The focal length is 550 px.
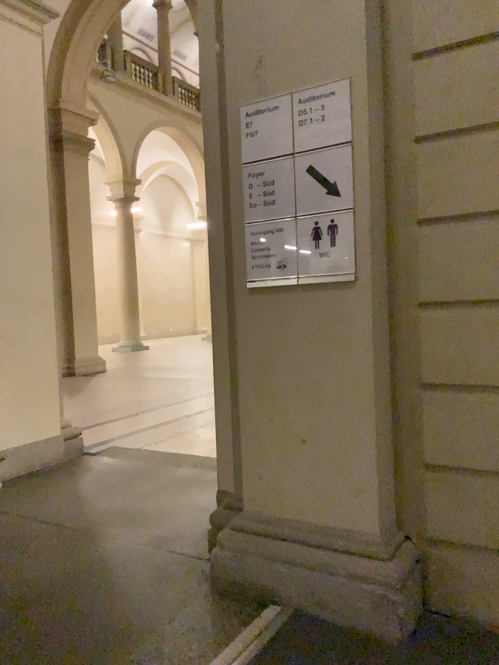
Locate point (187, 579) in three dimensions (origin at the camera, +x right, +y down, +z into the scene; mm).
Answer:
(-242, 1003, 2178)

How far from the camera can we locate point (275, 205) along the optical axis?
2.01 metres

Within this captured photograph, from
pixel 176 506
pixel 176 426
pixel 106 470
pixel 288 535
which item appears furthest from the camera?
pixel 176 426

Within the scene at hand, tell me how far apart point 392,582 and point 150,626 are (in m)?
0.82

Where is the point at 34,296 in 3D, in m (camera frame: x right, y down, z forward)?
(-1.47, -0.20, 3.78)

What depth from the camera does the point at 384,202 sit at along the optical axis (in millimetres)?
1958

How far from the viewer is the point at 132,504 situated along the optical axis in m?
3.05

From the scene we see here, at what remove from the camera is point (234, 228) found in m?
2.44

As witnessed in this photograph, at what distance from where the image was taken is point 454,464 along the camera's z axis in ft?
6.19

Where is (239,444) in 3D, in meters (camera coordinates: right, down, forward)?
(-0.04, 0.47, 2.17)

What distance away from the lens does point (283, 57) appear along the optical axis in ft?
6.47

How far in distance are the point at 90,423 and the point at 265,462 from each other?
3.08m

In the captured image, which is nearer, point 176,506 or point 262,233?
point 262,233

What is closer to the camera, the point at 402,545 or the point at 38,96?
the point at 402,545

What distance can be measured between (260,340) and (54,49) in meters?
3.24

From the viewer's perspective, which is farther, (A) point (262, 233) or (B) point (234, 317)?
(B) point (234, 317)

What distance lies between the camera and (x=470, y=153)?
1.81m

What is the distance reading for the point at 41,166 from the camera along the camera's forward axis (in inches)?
153

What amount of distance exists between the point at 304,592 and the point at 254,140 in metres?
1.62

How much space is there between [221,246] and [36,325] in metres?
1.89

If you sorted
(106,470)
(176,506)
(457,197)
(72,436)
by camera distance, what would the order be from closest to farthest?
(457,197) < (176,506) < (106,470) < (72,436)

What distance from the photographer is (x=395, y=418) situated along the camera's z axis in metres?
2.00

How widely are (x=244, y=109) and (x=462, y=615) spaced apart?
1.96m
